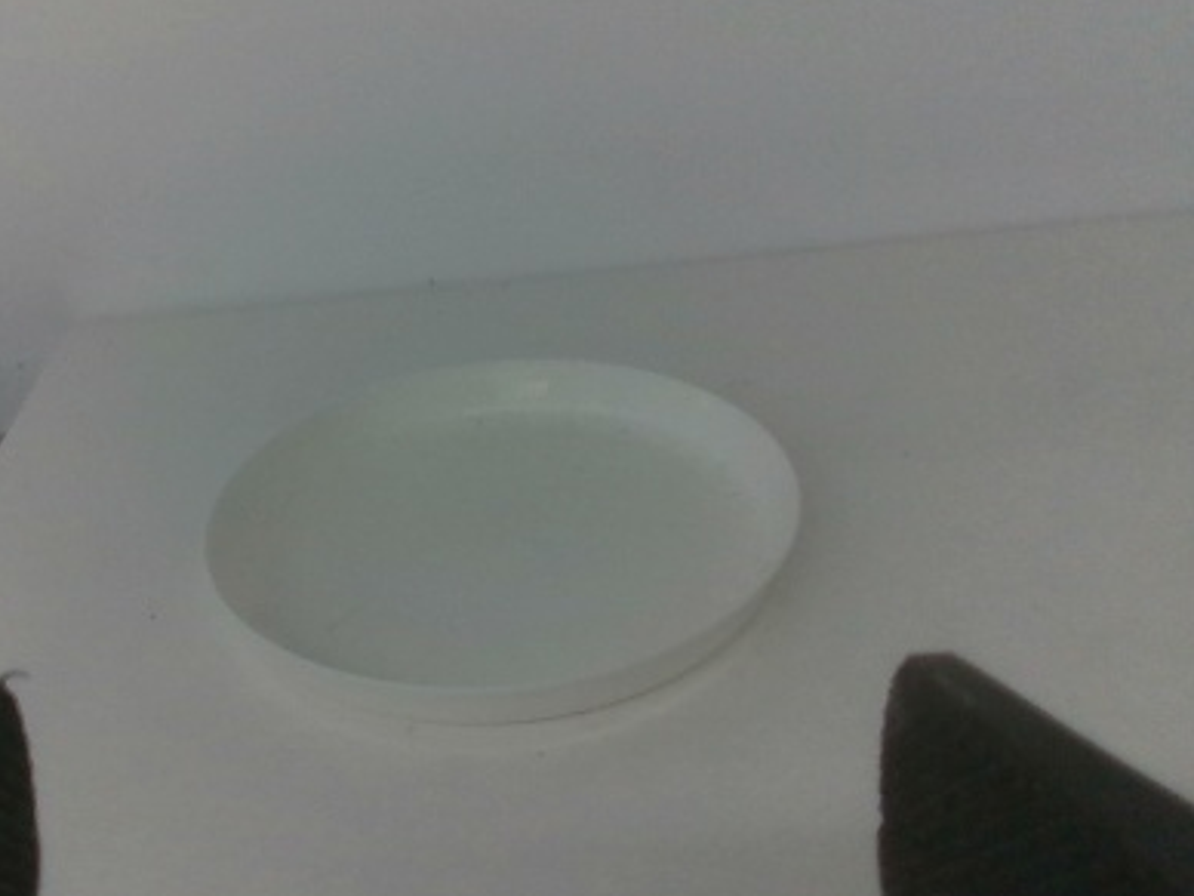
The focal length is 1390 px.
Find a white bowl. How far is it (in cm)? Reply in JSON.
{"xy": [496, 540], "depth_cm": 44.6}
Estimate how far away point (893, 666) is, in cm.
37.6
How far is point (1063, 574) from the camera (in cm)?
40.0
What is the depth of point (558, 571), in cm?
42.9
